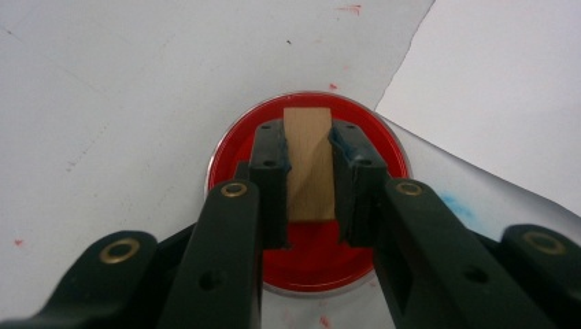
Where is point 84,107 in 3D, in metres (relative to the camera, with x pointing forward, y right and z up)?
(0.145, -0.102, 0.028)

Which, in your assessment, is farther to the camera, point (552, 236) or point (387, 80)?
point (387, 80)

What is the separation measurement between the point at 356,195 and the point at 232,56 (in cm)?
10.0

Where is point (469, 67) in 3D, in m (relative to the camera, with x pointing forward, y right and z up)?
(0.134, 0.081, 0.044)

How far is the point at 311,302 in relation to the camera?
0.116m

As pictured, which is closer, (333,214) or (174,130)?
(333,214)

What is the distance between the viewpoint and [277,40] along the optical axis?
146 millimetres

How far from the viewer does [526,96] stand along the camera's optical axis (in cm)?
12.9

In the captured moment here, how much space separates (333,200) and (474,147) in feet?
0.232

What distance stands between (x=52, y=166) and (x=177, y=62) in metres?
0.077

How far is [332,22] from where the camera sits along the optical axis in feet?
0.478

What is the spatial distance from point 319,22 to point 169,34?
7.7cm

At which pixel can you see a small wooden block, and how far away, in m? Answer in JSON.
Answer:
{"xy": [308, 170], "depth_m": 0.101}

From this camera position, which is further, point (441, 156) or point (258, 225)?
point (441, 156)

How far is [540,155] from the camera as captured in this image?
12.1 centimetres

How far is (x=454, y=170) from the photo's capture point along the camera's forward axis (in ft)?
0.409

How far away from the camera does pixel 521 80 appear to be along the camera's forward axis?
5.14 inches

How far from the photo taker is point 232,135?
119 millimetres
